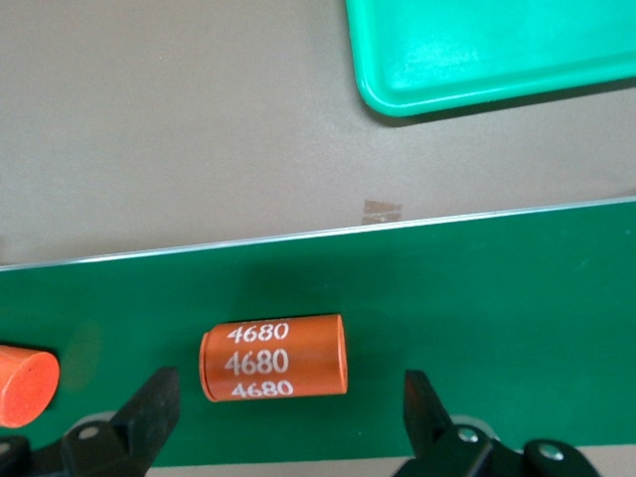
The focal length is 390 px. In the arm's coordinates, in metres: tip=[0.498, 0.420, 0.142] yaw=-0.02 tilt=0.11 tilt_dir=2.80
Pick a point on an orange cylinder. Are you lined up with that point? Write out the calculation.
Orange cylinder: at (285, 357)
Going straight down, the gripper lands at: (309, 340)
Gap right in the picture ≈ -0.013 m
Gap up in the picture ≈ -0.008 m
Picture right, in the arm's axes = (cos(yaw), sin(yaw)) = (cos(-0.02), sin(-0.02)) = (1.000, -0.020)
Picture up, in the arm's axes = (-sin(yaw), cos(yaw)) = (0.020, 1.000)
Move = gap right × picture right + gap up × picture up = -0.013 × (1.000, -0.020) + (-0.008) × (0.020, 1.000) = (-0.013, -0.008) m
Target = tip + move = (0.498, 0.420) + (-0.013, -0.008) = (0.485, 0.412) m
Distance to move = √((-0.013)² + (-0.008)²) = 0.015 m
Lined up (within 0.02 m)? 0.015 < 0.02, so yes
